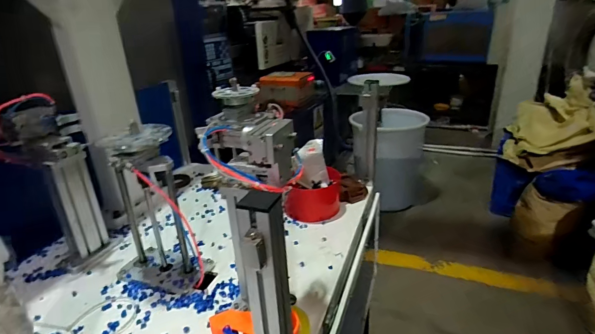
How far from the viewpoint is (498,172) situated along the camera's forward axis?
238.0cm

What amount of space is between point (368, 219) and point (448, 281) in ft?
3.241

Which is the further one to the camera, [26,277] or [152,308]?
[26,277]

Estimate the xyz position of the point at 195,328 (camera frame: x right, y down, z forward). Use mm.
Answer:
(-190, 304, 657)

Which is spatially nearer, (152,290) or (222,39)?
(152,290)

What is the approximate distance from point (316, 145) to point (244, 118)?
8.58 inches

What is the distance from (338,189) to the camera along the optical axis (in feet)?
3.326

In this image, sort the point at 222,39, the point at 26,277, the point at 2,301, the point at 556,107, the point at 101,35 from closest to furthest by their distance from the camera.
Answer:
1. the point at 2,301
2. the point at 26,277
3. the point at 101,35
4. the point at 222,39
5. the point at 556,107

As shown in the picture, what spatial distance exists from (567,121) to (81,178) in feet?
7.982

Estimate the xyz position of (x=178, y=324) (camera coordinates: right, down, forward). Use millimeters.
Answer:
(-226, 301, 669)

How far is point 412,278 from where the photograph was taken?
6.042ft

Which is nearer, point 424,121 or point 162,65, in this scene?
point 162,65

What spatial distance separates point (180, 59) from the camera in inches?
60.83

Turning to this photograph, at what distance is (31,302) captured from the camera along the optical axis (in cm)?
74.5

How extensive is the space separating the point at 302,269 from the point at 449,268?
152.0 cm

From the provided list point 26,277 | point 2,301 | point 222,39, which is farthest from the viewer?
point 222,39

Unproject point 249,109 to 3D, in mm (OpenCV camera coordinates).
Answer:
(-142, -171, 1043)

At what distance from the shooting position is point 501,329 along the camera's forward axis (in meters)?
1.554

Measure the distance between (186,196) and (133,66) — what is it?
0.766m

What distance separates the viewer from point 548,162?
1917 mm

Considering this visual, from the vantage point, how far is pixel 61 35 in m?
0.838

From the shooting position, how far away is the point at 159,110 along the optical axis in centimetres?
124.3

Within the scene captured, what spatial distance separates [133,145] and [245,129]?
0.221 meters
